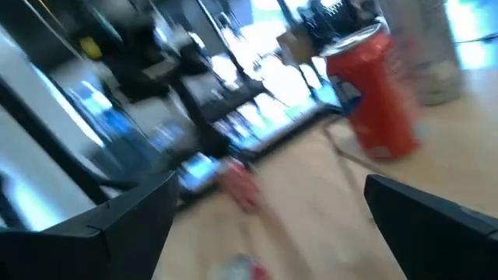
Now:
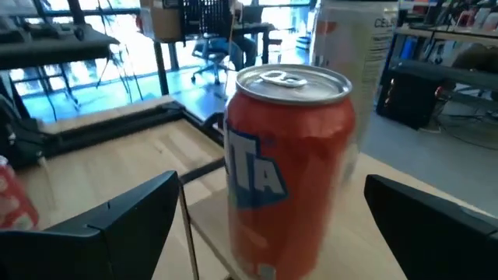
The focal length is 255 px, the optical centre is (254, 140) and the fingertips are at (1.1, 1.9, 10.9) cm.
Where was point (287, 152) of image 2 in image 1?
[354, 73]
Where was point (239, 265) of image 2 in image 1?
[370, 158]
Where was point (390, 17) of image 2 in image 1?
out of view
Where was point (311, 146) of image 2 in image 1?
[364, 66]
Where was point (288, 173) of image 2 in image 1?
[359, 83]
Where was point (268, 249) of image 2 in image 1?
[372, 132]
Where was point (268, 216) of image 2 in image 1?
[363, 112]
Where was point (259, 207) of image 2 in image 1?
[355, 108]
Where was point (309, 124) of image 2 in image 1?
[360, 56]
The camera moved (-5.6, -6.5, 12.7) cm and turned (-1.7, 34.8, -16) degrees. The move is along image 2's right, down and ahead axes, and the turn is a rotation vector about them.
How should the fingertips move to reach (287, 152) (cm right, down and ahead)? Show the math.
Same point in image 1: (354, 73)
Lens distortion: small
Without the rotation = (354, 73) rotated by (1.7, -34.8, 16) degrees = (210, 76)
Disparity in x = 210 - 287 = -77 px
Pixels from centre = 210 - 254 = -44 px
Depth = (focal length * move right - pixels from centre * move ahead) / disparity = (255 * (-5.6) - (-44) * 12.7) / (-77) = (-1428 - (-558.8)) / (-77) = -869.2 / (-77) = 11.3 cm
Right of the camera = (x - centre x) * depth / focal length = (287 - 254) * 11.3 / 255 = 1.5 cm
Down from the camera = (y - centre y) * depth / focal length = (152 - 140) * 11.3 / 255 = 0.5 cm
From the fingertips = (right, down, depth) - fingertips = (1.5, 0.5, 11.3) - (1.1, 1.9, 10.9) = (0.4, -1.4, 0.4) cm
Between the fingers? maybe
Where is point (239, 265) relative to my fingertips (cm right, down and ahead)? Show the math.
Same point in image 1: (370, 158)
Lens distortion: small
Without the rotation = (370, 158) rotated by (1.7, -34.8, 16) degrees = (202, 157)
Disparity in y = 157 - 265 = -108 px
Pixels from centre = 157 - 140 = 17 px
Depth = (focal length * move down - pixels from centre * move ahead) / disparity = (255 * (-6.5) - 17 * 12.7) / (-108) = (-1657.5 - 215.9) / (-108) = -1873.4 / (-108) = 17.3 cm
Right of the camera = (x - centre x) * depth / focal length = (239 - 254) * 17.3 / 255 = -1.0 cm
Down from the camera = (y - centre y) * depth / focal length = (265 - 140) * 17.3 / 255 = 8.5 cm
From the fingertips = (right, down, depth) - fingertips = (-1.0, 8.5, 17.3) - (1.1, 1.9, 10.9) = (-2.1, 6.6, 6.4) cm
Between the fingers? no
